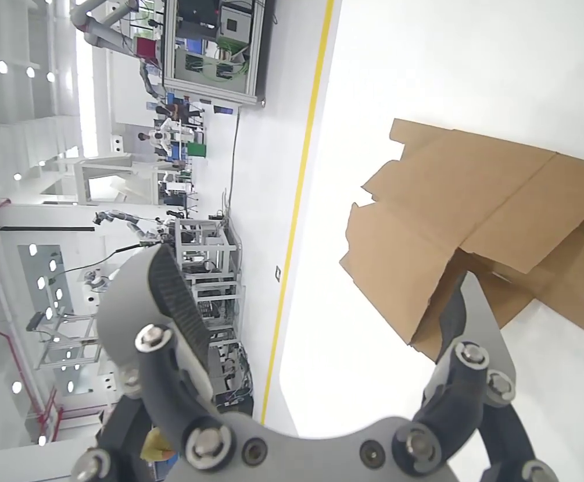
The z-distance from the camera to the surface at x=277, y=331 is 99.8 inches.
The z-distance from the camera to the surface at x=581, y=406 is 5.0 inches.
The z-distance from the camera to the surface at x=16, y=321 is 227.6 inches.
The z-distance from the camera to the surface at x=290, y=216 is 86.7 inches.
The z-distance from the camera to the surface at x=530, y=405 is 6.0 inches.
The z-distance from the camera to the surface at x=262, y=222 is 112.7 inches.
